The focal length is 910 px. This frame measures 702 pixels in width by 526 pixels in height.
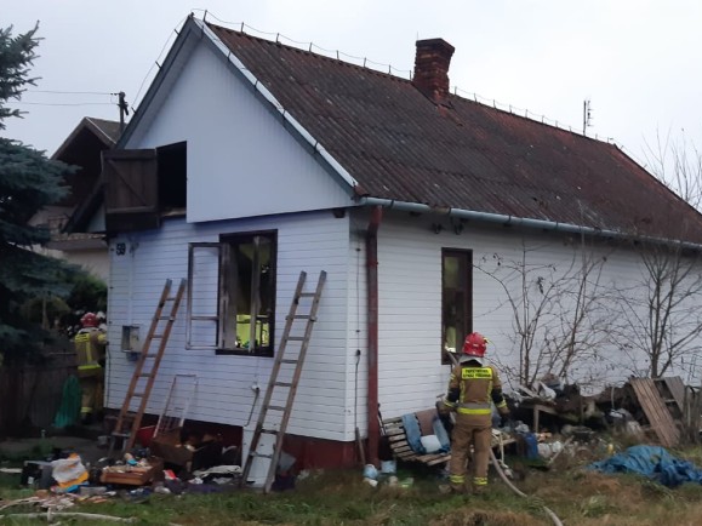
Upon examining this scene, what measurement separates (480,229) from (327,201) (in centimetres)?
263

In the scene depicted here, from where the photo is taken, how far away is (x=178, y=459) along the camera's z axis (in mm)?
11171

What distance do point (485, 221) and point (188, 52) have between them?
4.60 m

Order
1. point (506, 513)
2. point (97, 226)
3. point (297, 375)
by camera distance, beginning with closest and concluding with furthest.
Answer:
point (506, 513) → point (297, 375) → point (97, 226)

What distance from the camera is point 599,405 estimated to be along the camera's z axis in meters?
13.0

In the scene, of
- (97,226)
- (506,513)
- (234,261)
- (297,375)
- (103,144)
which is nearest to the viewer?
(506,513)

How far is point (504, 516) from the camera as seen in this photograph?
25.8ft

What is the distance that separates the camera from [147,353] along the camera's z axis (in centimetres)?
1255

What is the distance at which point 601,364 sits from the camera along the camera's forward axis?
1446cm

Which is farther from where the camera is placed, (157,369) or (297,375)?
(157,369)

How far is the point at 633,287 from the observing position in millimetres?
15026

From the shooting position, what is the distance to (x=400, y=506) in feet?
29.0

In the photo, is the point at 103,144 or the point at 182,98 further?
the point at 103,144

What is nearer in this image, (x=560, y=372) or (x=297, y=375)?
(x=297, y=375)

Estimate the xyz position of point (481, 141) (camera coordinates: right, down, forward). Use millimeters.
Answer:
(2164, -2016, 14968)

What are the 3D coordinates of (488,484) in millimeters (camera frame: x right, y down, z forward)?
(1465, 2368, 9679)

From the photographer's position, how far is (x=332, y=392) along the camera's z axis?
10.5 metres

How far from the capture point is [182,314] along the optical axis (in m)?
12.6

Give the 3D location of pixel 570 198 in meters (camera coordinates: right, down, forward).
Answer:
(3.52, -1.04, 14.41)

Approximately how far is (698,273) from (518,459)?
795cm

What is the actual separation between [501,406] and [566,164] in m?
7.94

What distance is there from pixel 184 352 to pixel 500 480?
476 centimetres

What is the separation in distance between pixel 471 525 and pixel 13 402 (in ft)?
28.5
